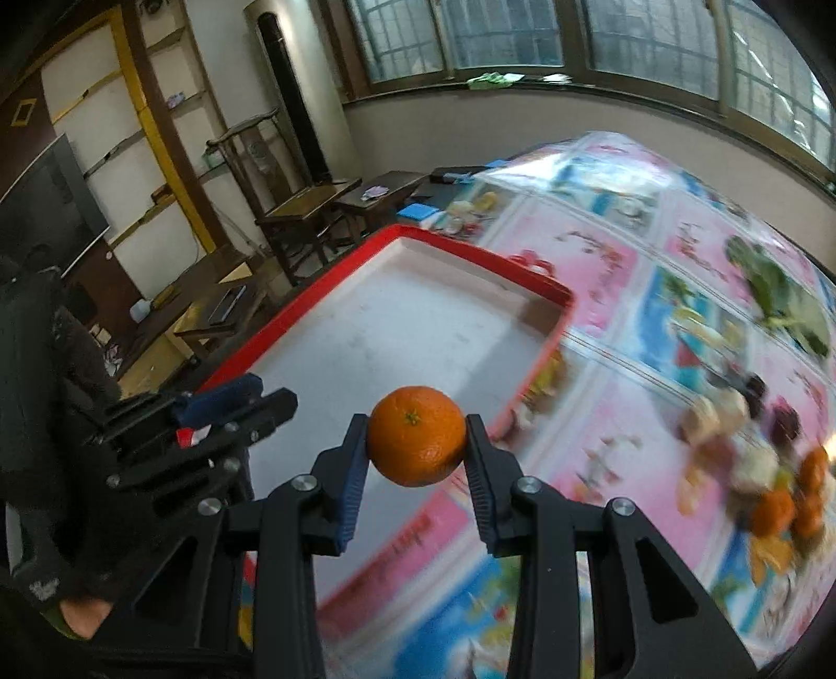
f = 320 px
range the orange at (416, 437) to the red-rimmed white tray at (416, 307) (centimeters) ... 18.9
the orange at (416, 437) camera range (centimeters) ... 10.1
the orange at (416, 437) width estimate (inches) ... 1.3
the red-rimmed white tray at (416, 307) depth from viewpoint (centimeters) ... 28.0
